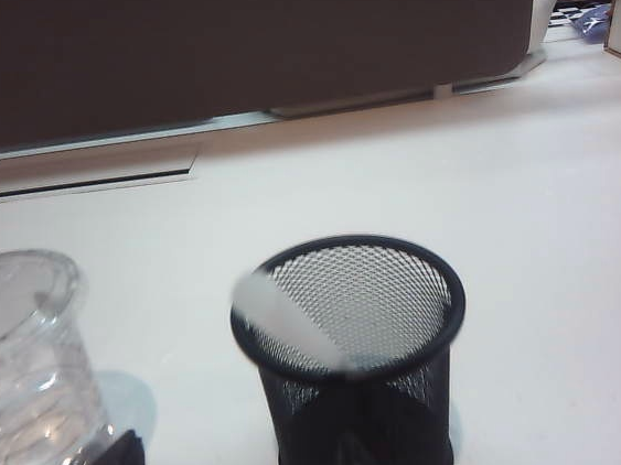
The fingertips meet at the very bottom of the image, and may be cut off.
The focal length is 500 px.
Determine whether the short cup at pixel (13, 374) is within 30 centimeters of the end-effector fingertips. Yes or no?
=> Yes
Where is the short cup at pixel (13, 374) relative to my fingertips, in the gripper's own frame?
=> Left by 9.7 centimeters; down by 5.7 centimeters; forward by 7.5 centimeters
